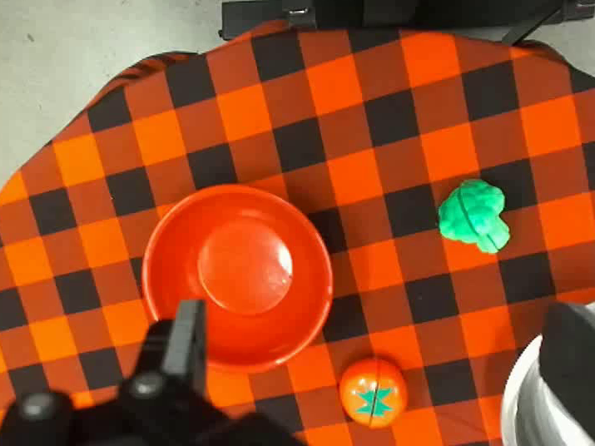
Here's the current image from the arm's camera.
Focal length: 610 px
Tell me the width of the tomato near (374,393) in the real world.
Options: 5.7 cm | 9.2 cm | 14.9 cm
5.7 cm
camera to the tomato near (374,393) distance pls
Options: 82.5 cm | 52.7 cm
52.7 cm
